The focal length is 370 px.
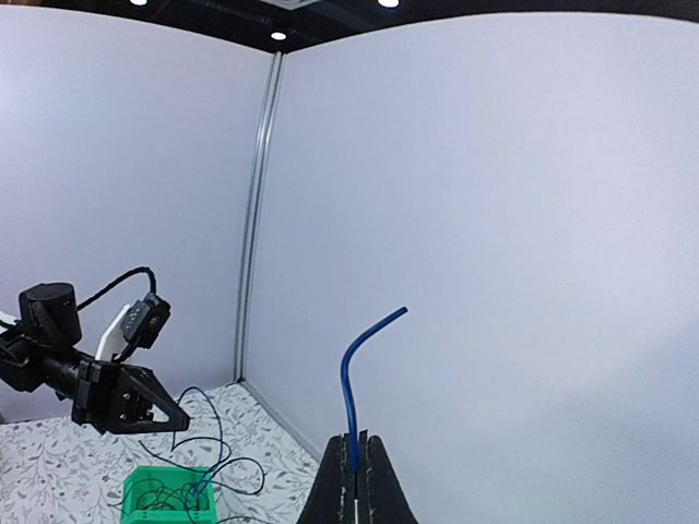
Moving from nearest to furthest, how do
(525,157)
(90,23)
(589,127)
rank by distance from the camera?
(589,127), (525,157), (90,23)

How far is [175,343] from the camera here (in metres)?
0.922

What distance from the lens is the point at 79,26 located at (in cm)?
53.8

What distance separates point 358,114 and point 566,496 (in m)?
0.758

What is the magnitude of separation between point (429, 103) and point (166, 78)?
1.951 ft

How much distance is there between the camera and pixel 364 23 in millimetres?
3324

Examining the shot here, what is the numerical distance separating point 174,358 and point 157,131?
599mm

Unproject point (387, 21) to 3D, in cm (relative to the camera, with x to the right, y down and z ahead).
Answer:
(36.1, -237.9, 319.1)

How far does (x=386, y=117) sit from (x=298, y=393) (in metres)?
0.657

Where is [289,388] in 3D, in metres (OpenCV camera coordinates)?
(-0.154, 0.325, 0.896)

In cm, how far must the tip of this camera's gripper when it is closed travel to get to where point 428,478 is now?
62.6

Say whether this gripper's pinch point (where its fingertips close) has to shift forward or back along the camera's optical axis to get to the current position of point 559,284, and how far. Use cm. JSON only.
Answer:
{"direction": "forward", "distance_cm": 34.6}

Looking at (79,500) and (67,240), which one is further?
(67,240)

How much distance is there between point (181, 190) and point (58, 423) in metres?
0.658

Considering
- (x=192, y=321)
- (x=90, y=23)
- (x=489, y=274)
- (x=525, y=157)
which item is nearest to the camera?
(x=525, y=157)

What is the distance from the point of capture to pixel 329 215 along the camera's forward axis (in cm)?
76.5

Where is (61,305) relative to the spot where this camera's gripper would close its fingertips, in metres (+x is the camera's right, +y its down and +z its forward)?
(-0.293, -0.006, 0.203)

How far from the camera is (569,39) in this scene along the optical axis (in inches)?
15.36

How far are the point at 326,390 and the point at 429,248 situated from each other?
1.347 feet

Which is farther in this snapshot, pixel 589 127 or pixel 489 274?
pixel 489 274

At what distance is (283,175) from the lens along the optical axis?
2.894 feet

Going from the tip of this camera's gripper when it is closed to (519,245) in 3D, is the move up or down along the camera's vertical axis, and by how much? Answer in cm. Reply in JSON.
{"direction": "up", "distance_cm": 7.2}

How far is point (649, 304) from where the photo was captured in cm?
35.0

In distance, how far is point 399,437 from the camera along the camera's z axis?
64.2 cm

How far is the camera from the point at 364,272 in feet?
2.293

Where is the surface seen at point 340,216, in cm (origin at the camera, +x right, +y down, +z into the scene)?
(-2.2, -8.5, 74.1)
